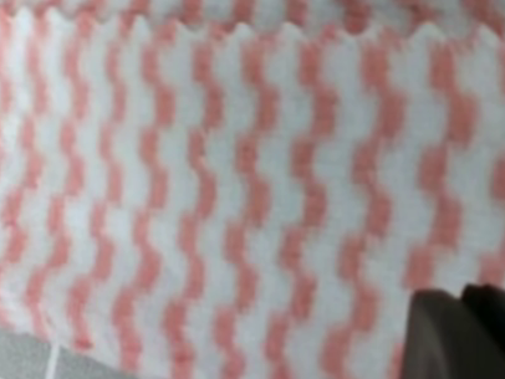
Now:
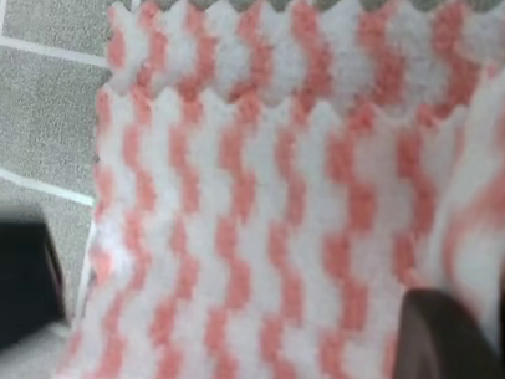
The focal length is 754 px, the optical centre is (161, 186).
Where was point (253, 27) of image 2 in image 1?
out of view
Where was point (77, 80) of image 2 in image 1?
out of view
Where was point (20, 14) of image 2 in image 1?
out of view
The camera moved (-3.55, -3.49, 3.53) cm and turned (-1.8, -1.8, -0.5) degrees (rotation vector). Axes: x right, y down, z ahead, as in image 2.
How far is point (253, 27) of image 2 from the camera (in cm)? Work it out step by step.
Match in image 1: out of view, so can't triangulate
Depth ≈ 18.5 cm
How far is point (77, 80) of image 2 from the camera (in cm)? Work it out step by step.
Match in image 1: out of view, so can't triangulate
Depth ≈ 21.5 cm
